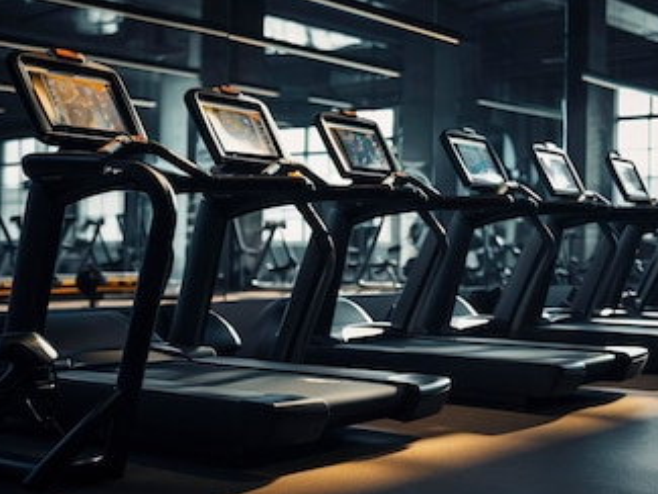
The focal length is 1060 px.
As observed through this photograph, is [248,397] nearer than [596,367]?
Yes

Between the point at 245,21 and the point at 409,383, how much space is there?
462 centimetres

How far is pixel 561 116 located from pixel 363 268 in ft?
8.77

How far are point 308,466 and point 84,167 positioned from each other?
1.17 m

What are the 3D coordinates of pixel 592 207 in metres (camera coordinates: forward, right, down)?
(5.66, 1.43, -0.21)

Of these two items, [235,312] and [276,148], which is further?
[235,312]

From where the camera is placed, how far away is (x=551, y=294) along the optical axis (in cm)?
989

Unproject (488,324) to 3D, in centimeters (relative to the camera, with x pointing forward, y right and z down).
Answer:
(587, 89, 43)

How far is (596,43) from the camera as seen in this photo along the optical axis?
11.3m

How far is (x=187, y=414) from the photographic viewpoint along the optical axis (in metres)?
3.48

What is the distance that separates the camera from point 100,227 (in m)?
10.7

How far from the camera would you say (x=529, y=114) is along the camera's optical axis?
39.4 feet

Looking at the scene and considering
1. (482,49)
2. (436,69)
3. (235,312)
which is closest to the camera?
(235,312)

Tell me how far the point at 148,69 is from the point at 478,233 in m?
5.03

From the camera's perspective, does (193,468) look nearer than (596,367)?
Yes

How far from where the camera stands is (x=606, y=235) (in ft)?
21.3

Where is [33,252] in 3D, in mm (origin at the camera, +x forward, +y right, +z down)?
(3706, -990, 15)

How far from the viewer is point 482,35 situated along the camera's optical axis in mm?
12857

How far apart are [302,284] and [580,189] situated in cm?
241

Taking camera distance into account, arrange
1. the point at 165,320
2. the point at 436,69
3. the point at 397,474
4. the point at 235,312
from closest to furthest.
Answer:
the point at 397,474
the point at 165,320
the point at 235,312
the point at 436,69

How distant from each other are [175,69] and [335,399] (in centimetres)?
504

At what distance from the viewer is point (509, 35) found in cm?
1311

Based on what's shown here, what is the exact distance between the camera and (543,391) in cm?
441
